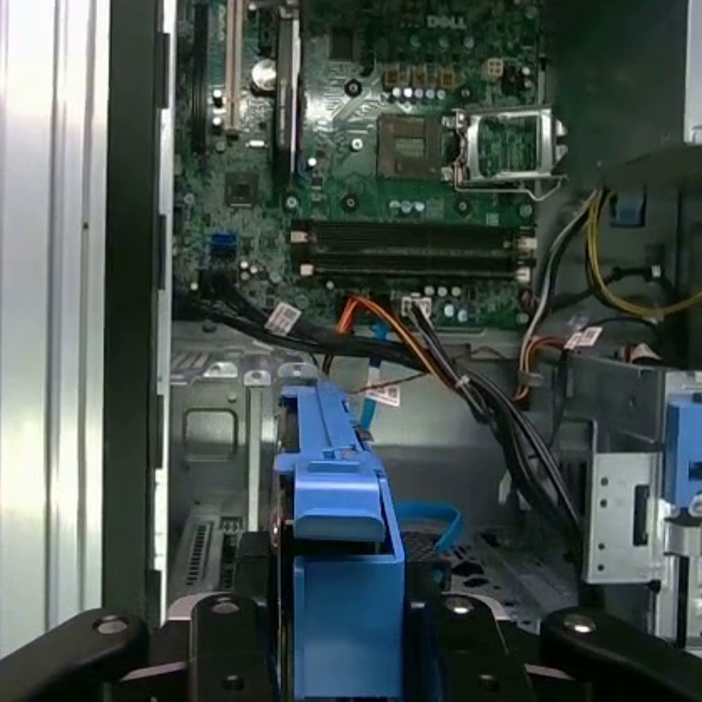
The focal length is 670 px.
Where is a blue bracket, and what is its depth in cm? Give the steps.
Position in the image: (348, 580)
Edge pixels: (297, 545), (400, 537)
Size in the image = sqrt((400 - 297)^2 + (545 - 537)^2) = 103 px
Physical size ≈ 2.0 cm
Distance = focal length * physical size / size in the image = 670 * 2.0 / 103 = 13.0 cm
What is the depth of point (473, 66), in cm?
43.7
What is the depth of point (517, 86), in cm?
43.7
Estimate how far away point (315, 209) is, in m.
0.43
